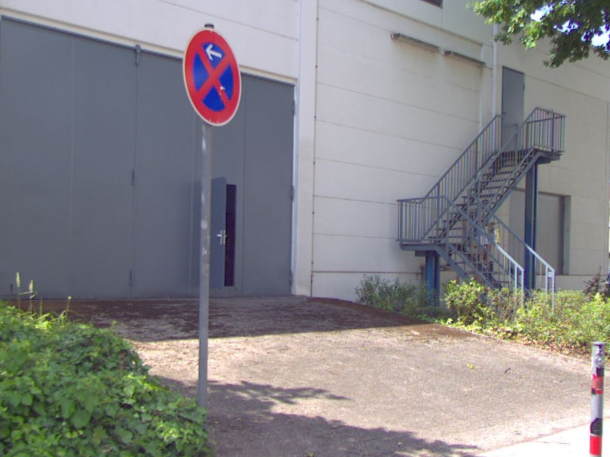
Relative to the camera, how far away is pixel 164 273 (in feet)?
37.6

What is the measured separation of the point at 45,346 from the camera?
14.8 ft

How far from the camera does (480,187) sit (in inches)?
654

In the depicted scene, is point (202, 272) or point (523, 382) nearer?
point (523, 382)

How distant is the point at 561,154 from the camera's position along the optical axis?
1979 cm

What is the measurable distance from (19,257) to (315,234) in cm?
603

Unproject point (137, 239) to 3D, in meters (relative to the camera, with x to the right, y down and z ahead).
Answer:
(-2.89, 0.18, 11.18)

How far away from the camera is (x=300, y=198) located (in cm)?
1343

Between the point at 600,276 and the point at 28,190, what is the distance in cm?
1487

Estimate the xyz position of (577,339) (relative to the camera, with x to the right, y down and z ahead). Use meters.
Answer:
(3.83, 1.53, 9.68)

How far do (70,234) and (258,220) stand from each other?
381cm

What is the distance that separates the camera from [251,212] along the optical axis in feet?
41.8

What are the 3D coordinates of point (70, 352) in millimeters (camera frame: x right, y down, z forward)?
(-1741, 882, 4743)

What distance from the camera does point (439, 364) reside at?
25.4 ft

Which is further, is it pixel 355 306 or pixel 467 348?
pixel 355 306

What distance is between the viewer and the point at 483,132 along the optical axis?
57.5 feet

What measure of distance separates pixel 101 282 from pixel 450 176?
9.32m

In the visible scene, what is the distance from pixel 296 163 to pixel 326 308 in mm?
3483

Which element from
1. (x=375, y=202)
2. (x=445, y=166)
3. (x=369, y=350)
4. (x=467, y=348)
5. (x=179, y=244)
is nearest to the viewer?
(x=369, y=350)

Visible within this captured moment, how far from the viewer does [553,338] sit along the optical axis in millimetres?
9881

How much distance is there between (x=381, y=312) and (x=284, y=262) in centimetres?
266

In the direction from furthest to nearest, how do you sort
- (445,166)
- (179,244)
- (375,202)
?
(445,166)
(375,202)
(179,244)

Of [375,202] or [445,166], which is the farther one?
[445,166]
